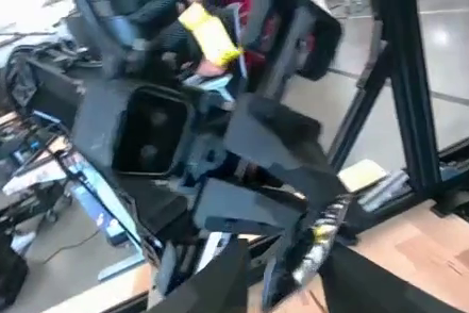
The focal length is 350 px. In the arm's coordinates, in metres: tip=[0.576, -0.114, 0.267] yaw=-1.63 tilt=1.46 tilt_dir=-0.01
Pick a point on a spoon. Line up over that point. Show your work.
Spoon: pixel (311, 244)
Spot straight below the gripper: (296, 269)
Gap right in the picture: about 0.007 m
Gap up in the picture: about 0.005 m
Picture right, in the arm's axes = (cos(yaw), sin(yaw)) = (cos(-1.63), sin(-1.63)) = (-0.059, -0.998)
Picture up, in the arm's axes = (-sin(yaw), cos(yaw)) = (0.998, -0.059)
Move = gap right * picture right + gap up * picture up = 0.007 * (-0.059, -0.998) + 0.005 * (0.998, -0.059) = (0.005, -0.007) m
New position = tip + move = (0.576, -0.114) + (0.005, -0.007) = (0.581, -0.121) m
Distance to move = sqrt(0.005^2 + (-0.007)^2) = 0.009 m
Lined up before moving (within 0.02 m)? 0.009 < 0.02, so yes
